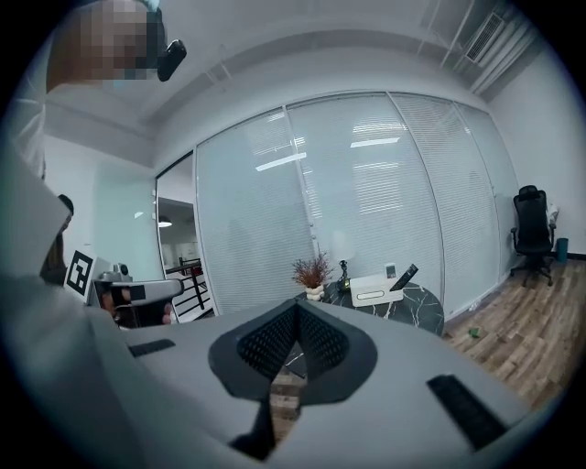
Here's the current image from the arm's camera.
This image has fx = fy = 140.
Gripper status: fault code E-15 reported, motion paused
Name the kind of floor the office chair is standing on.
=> The office chair is standing on a wood-look plank floor.
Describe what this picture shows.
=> A fisheye view over a dark gripper shows an office room with frosted glass partitions and blinds, a round table holding several items, a chair on the right, and part of a person on the left.
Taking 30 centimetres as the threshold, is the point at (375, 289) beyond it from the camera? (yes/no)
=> Yes
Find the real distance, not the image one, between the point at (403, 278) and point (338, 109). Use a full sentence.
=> The real-world distance between the point at (403, 278) and point (338, 109) is approximately 143.5 centimetres.
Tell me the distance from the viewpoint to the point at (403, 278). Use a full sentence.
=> The depth of the point at (403, 278) is 53.5 centimetres.
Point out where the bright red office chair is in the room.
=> The office chair on the right side of the room is black, not bright red.
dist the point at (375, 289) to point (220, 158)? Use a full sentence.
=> As the crow flies, the point at (375, 289) to point (220, 158) is 162.6 centimetres.
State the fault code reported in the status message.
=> The reported fault code is E-15.
